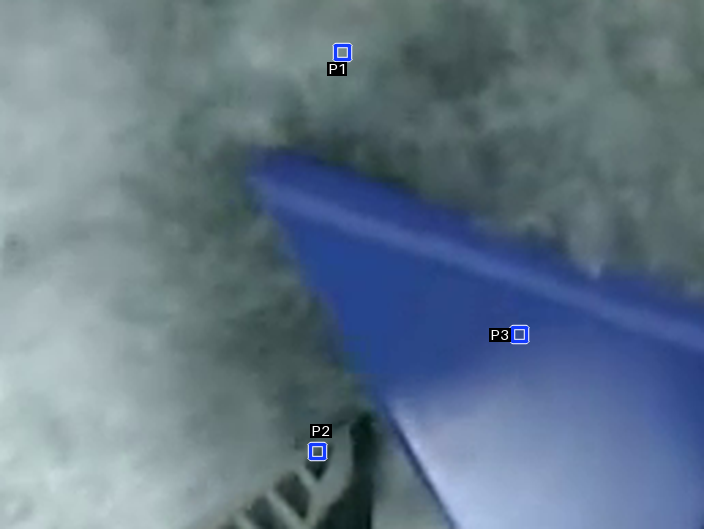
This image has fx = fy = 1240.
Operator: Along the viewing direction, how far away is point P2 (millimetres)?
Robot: It's about 118 millimetres away.
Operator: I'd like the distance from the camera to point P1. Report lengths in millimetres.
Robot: 111 millimetres.
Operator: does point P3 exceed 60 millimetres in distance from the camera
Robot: yes
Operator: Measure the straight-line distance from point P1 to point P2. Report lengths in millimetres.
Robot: They're about 37 millimetres apart.
